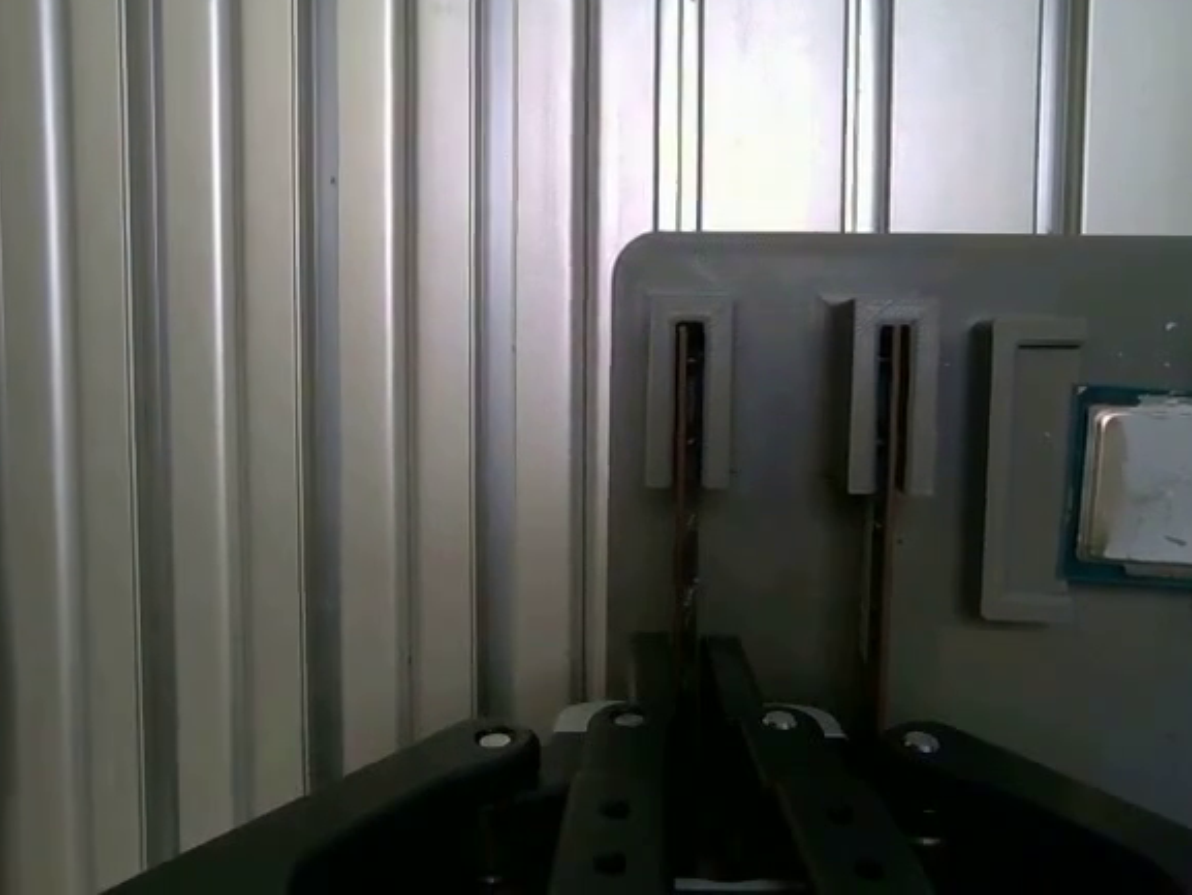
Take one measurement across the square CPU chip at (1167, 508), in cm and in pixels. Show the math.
Real size ≈ 3.6 cm
Edge pixels: (1162, 584), (1176, 392)
Size in pixels = √((1176 - 1162)² + (584 - 392)²) = 193 px
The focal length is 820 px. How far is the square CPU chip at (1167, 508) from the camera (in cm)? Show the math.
Depth = focal length · real size / size in pixels = 820 · 3.6 / 193 = 15.3 cm
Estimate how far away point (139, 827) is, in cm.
18.9
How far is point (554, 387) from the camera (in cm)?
17.6
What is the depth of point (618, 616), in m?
0.172
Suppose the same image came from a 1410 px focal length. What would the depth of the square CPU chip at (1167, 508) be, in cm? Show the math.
Depth = focal length · real size / size in pixels = 1410 · 3.6 / 193 = 26.3 cm
